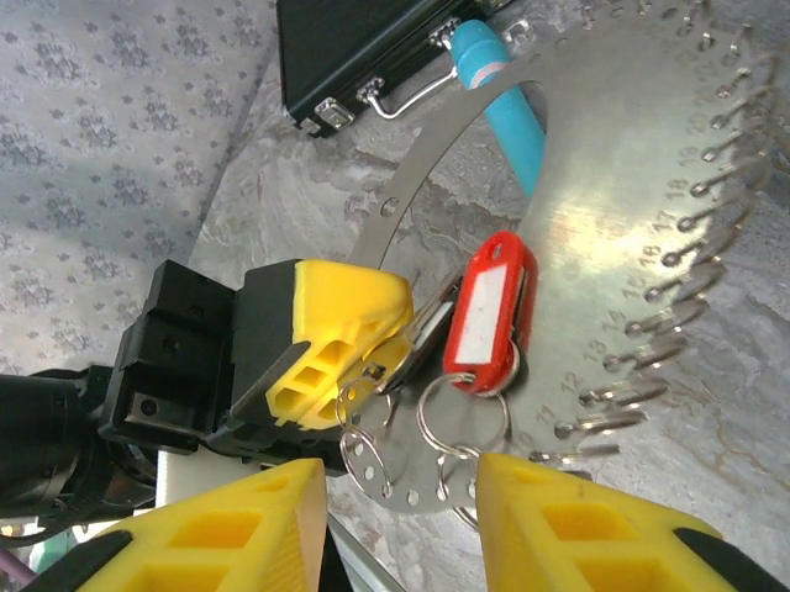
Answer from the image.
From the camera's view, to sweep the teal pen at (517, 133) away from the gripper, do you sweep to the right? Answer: yes
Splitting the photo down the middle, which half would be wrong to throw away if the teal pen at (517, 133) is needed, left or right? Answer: right
